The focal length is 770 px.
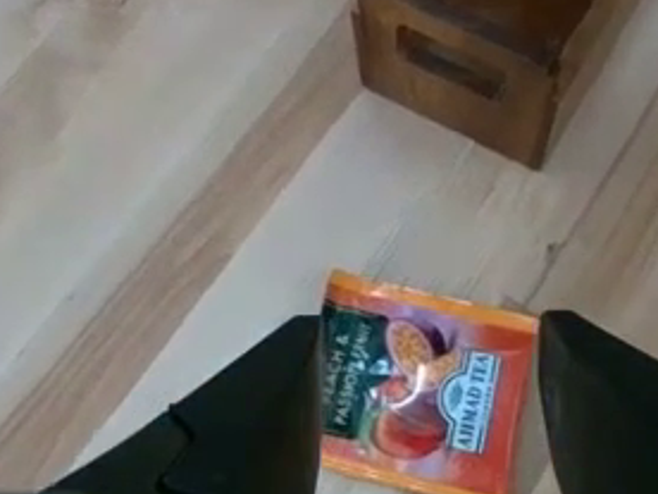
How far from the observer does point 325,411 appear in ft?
0.846

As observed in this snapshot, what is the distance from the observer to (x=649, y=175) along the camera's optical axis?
0.905 ft

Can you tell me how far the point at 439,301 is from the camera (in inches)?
10.44

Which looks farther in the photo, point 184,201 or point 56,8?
point 56,8

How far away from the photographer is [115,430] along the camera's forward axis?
0.883ft

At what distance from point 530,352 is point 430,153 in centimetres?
8.3

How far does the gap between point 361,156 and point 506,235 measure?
0.062m

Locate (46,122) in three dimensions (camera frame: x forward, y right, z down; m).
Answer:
(0.316, -0.114, -0.050)

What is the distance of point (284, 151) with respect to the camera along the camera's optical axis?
0.298 metres

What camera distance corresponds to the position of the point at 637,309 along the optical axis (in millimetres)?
260

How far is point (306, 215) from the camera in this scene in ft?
0.944

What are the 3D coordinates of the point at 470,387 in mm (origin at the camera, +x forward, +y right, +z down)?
(253, 47, 46)

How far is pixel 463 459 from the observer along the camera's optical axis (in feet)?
0.808

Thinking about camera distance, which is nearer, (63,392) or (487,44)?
(487,44)

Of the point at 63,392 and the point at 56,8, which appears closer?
the point at 63,392

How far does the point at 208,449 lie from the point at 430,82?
22.2 cm

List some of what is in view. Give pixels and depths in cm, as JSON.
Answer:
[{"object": "red-orange sachet", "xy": [425, 387], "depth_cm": 25.5}]

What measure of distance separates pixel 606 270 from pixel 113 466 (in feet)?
0.757
